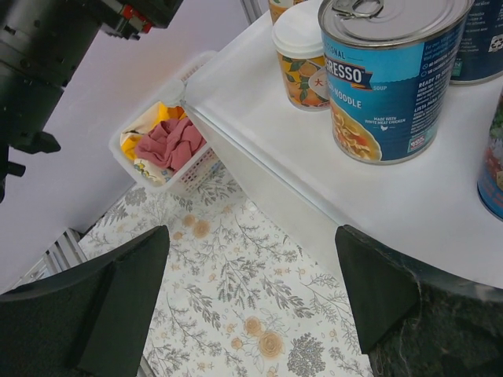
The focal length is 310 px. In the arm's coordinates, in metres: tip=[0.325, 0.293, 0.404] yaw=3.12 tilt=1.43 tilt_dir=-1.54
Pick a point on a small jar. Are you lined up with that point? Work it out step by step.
Small jar: at (295, 31)
Where the gripper would land, going straight down: (340, 331)
Error right in the image ≈ 0.029 m (as if seen from straight overhead; perspective puts the point's pixel left of the landing spot)
Error up in the image ≈ 0.181 m
Image right, in the arm's axes = (cos(yaw), sin(yaw)) = (cos(3.12), sin(3.12)) = (-1.000, 0.022)
Image up, in the arm's axes = (-sin(yaw), cos(yaw)) = (-0.022, -1.000)
Move = error right * image right + error up * image up = 0.029 * (-1.000, 0.022) + 0.181 * (-0.022, -1.000) = (-0.033, -0.180) m
Target = tip + move = (0.325, 0.293) + (-0.033, -0.180) = (0.292, 0.113) m
Distance to move = sqrt((-0.033)^2 + (-0.180)^2) = 0.183 m
Lined up (within 0.02 m)? 0.183 >= 0.02, so no
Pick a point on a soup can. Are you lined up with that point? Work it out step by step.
Soup can: at (391, 49)
Where the gripper would land, going straight down: (340, 331)
Error right in the image ≈ 0.082 m
Error up in the image ≈ 0.089 m
Image right, in the arm's axes = (cos(yaw), sin(yaw)) = (cos(3.12), sin(3.12)) = (-1.000, 0.022)
Image up, in the arm's axes = (-sin(yaw), cos(yaw)) = (-0.022, -1.000)
Move = error right * image right + error up * image up = 0.082 * (-1.000, 0.022) + 0.089 * (-0.022, -1.000) = (-0.084, -0.087) m
Target = tip + move = (0.325, 0.293) + (-0.084, -0.087) = (0.241, 0.206) m
Distance to move = sqrt((-0.084)^2 + (-0.087)^2) = 0.121 m
Lined up (within 0.02 m)? 0.121 >= 0.02, so no
